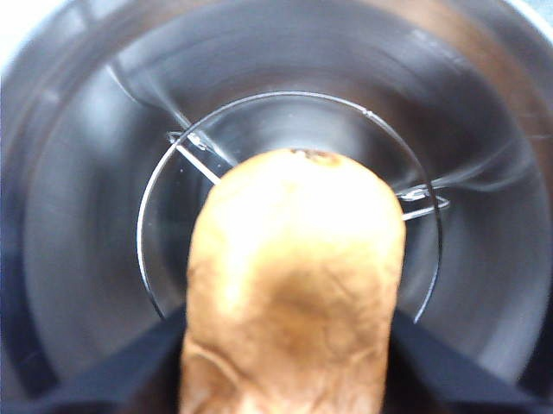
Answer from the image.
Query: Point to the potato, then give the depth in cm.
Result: (x=294, y=285), 7.3 cm
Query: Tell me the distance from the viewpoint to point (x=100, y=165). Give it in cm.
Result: 16.3 cm
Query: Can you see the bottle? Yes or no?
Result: No
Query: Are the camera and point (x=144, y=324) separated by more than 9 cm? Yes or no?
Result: Yes
